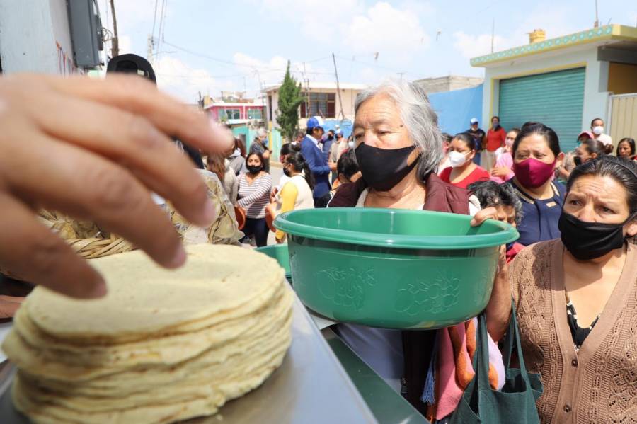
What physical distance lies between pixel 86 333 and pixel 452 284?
2.59ft

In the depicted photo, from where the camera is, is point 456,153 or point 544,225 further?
point 456,153

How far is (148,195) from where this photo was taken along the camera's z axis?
39cm

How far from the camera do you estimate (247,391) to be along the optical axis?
706 millimetres

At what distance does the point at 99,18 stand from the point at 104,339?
667cm

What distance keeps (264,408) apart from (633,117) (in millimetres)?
11988

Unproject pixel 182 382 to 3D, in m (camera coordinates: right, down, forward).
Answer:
(-0.22, 0.27, 0.63)

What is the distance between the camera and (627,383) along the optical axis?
1.71 meters

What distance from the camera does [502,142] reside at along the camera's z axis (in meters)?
12.2

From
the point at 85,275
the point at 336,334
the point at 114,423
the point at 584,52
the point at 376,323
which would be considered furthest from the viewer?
the point at 584,52

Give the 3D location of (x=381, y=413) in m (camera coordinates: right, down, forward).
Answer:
(0.16, 0.52, 1.02)

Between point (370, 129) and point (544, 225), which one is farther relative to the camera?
point (544, 225)

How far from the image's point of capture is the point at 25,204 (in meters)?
0.35

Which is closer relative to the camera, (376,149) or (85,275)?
(85,275)

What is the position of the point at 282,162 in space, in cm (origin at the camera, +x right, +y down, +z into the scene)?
(-53, -73, 583)

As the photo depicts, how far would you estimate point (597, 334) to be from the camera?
68.8 inches

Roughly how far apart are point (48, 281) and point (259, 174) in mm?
5365

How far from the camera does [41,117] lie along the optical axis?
35 centimetres

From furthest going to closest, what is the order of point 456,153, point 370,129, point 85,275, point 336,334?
point 456,153 > point 370,129 > point 336,334 > point 85,275

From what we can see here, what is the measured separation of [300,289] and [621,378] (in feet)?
5.08

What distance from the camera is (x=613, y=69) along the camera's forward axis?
1046 cm

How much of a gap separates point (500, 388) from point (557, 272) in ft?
2.44

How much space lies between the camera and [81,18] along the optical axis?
4.60 metres
